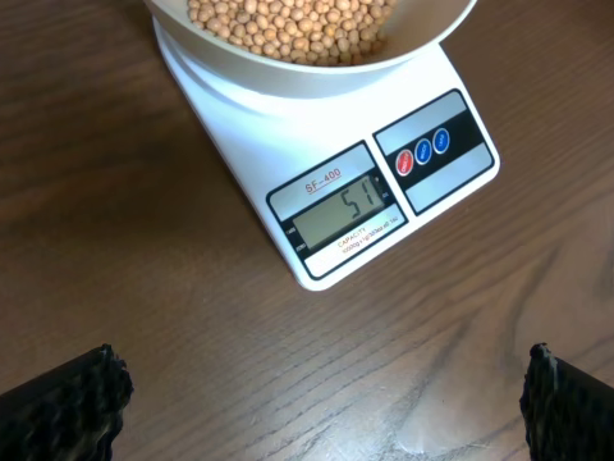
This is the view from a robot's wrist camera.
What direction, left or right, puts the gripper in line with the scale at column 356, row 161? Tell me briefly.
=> Should be right.
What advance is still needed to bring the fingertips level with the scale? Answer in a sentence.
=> It's 16.1 centimetres.
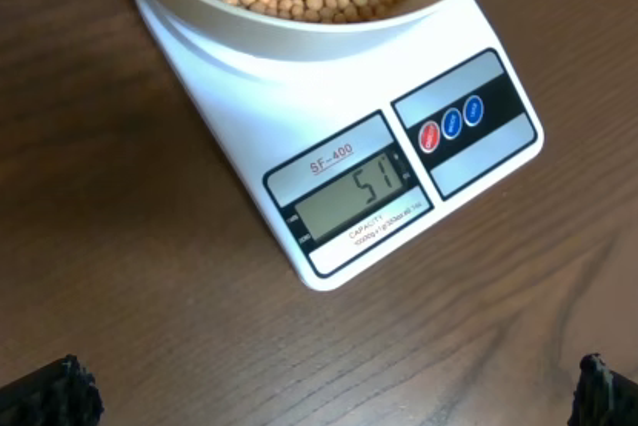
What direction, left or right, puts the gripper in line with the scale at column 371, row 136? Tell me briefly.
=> Should be right.
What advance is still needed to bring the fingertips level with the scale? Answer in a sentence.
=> It's 16.1 centimetres.
